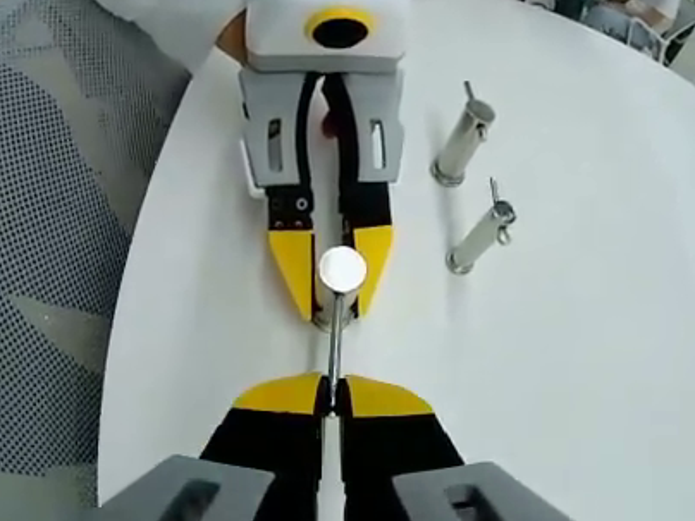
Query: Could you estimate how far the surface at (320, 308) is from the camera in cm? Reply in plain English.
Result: The image puts the surface at (320, 308) at a depth of 18.5cm.
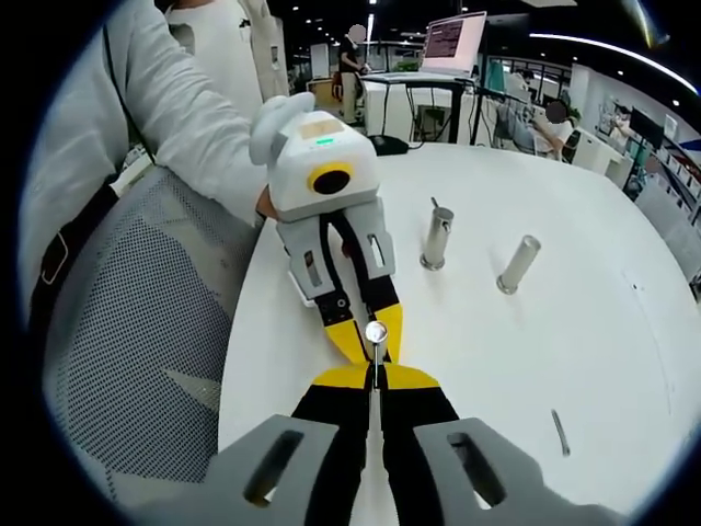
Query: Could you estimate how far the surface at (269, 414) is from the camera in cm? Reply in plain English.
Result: The image puts the surface at (269, 414) at a depth of 14.3cm.
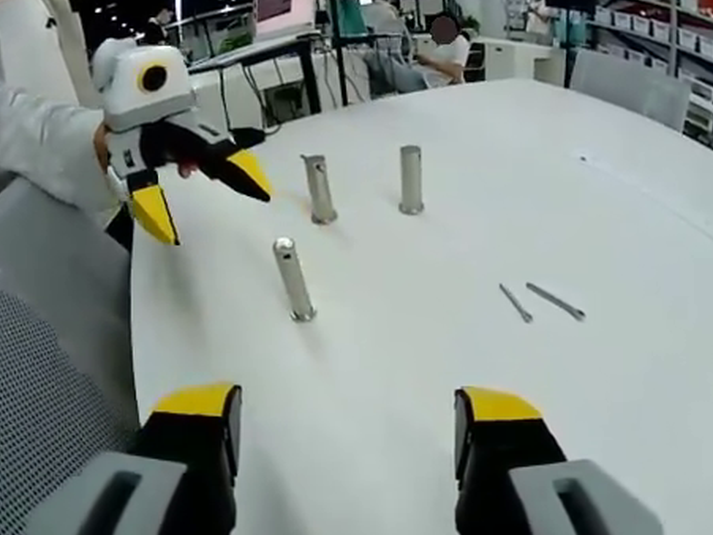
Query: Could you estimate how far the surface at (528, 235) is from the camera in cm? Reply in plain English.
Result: The image puts the surface at (528, 235) at a depth of 27.7cm.
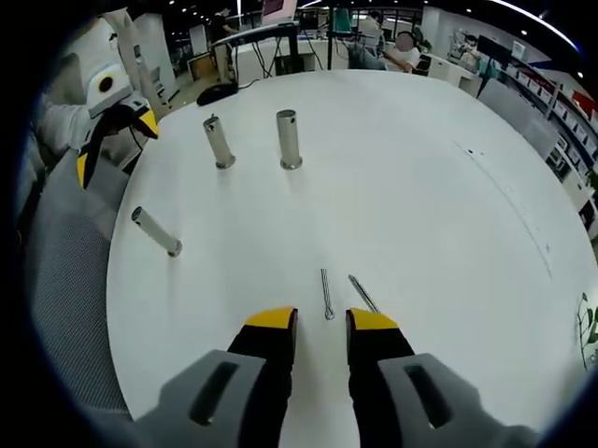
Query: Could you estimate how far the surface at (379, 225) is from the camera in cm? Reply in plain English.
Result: The image puts the surface at (379, 225) at a depth of 17.3cm.
